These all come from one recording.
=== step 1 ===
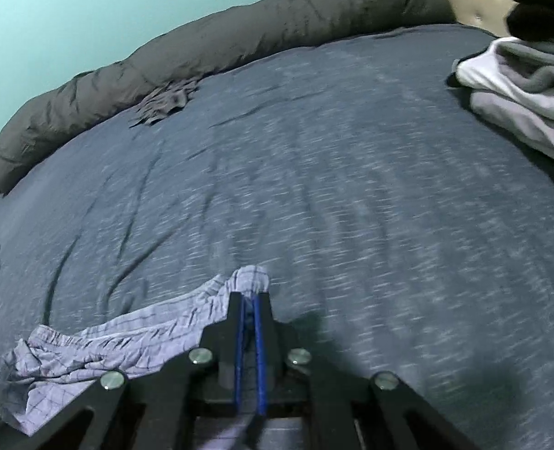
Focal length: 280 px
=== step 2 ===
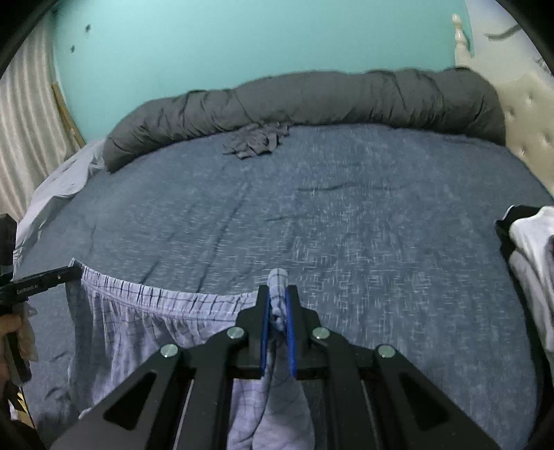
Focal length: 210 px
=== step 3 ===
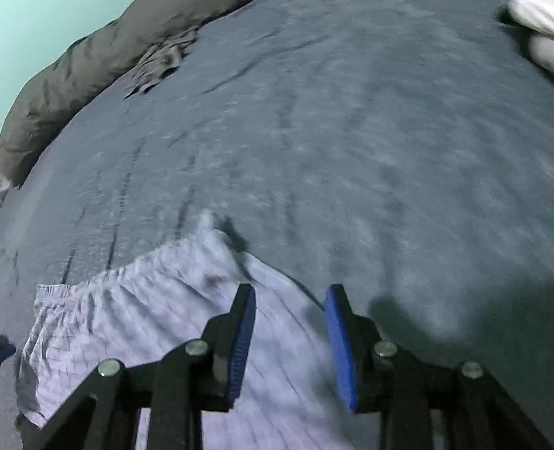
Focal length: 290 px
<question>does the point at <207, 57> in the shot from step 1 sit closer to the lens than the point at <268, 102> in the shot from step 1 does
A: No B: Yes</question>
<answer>A: No</answer>
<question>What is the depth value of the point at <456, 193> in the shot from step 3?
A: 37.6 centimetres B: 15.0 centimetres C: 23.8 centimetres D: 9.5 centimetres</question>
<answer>B: 15.0 centimetres</answer>
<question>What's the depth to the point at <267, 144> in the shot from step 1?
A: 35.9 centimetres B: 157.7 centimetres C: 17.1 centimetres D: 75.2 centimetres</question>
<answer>A: 35.9 centimetres</answer>
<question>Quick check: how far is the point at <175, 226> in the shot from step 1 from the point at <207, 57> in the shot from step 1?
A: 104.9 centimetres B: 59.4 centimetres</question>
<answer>B: 59.4 centimetres</answer>
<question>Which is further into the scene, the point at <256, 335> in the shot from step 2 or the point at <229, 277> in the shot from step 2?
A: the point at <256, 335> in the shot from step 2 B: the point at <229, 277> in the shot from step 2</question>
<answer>B: the point at <229, 277> in the shot from step 2</answer>
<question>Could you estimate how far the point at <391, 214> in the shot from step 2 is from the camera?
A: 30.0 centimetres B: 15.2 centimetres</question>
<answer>A: 30.0 centimetres</answer>
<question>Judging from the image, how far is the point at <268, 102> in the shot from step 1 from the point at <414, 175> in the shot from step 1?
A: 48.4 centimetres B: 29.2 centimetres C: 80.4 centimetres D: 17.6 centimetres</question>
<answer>B: 29.2 centimetres</answer>
